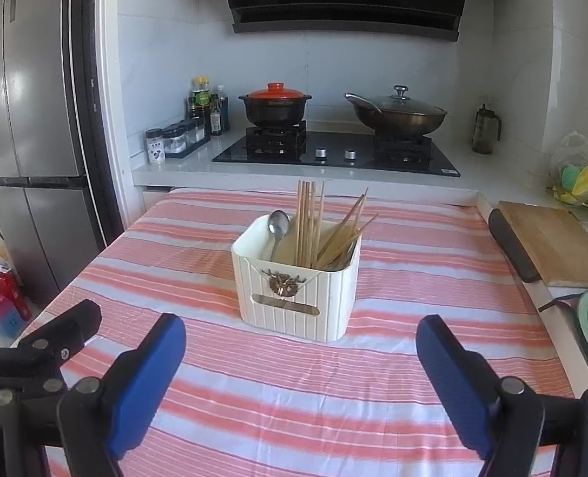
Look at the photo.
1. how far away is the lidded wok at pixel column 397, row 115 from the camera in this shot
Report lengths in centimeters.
Around 89.8 centimeters.
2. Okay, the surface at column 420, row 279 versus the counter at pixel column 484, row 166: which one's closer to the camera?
The surface at column 420, row 279.
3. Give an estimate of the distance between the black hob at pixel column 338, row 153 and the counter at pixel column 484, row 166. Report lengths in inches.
Around 20.0 inches.
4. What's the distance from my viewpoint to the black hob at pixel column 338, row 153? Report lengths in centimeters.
Around 103.9 centimeters.
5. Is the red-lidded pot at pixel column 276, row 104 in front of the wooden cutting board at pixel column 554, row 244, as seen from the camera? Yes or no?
No.
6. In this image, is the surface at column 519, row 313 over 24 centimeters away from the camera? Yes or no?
Yes.
